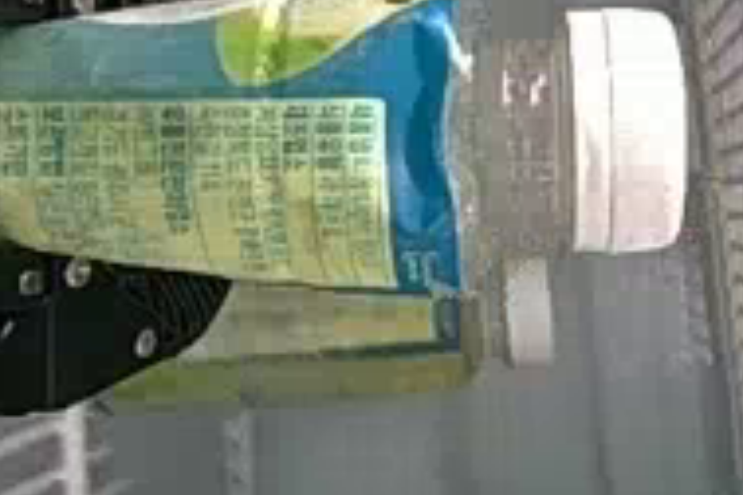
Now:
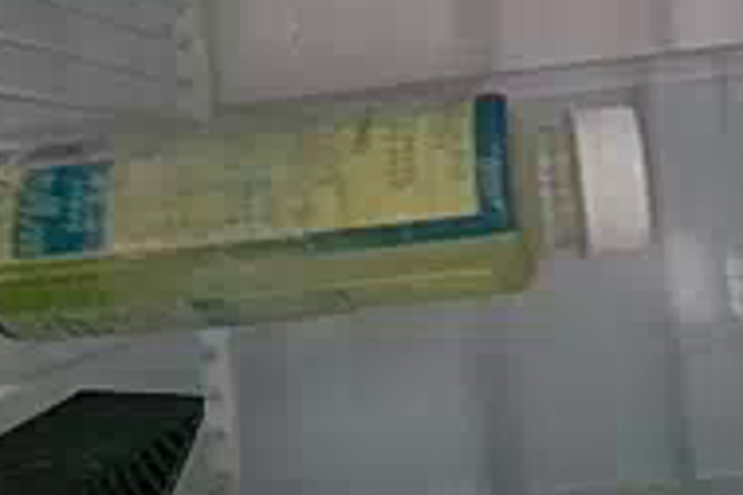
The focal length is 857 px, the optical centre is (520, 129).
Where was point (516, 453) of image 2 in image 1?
out of view
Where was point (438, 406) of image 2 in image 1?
[412, 457]
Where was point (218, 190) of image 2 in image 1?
[262, 320]
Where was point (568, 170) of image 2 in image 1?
[500, 309]
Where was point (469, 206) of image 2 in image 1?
[431, 330]
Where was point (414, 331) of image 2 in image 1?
[395, 397]
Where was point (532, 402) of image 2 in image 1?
[487, 455]
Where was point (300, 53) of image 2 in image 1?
hidden
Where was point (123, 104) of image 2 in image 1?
hidden
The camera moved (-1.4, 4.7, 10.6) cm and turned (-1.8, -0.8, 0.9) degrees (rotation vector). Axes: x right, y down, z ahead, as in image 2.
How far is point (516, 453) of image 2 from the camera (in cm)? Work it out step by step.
In image 1: out of view, so can't triangulate
Estimated depth ≈ 38.7 cm
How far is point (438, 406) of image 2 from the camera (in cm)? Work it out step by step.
In image 1: (412, 457)
Lens distortion: small
With the camera's turn undone = (412, 457) rotated by (1.8, 0.8, -0.9) degrees = (430, 428)
Shift in y = 428 - 406 = 22 px
Pixels from centre = 428 - 129 = 299 px
Depth = (focal length · move down - pixels from centre · move ahead) / shift = (857 · 4.7 - 299 · 10.6) / 22 = (4027.9 - 3169.4) / 22 = 858.5 / 22 = 39.0 cm
